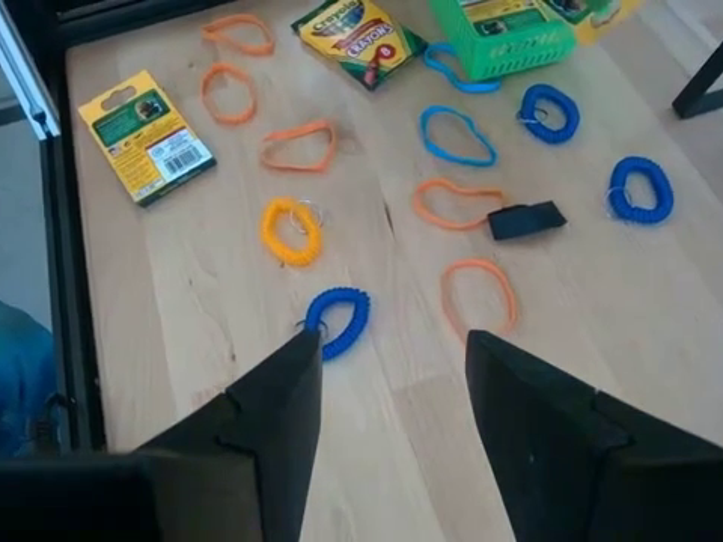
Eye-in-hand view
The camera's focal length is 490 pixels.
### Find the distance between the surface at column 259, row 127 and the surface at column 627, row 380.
Roughly 341 mm.

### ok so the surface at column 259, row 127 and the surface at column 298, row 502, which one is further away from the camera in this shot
The surface at column 259, row 127.

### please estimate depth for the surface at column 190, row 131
Roughly 408 mm.

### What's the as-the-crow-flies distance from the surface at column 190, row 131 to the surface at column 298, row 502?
Roughly 386 mm.

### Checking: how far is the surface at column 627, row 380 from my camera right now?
Roughly 320 mm.

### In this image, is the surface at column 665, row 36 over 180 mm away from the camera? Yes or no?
Yes.

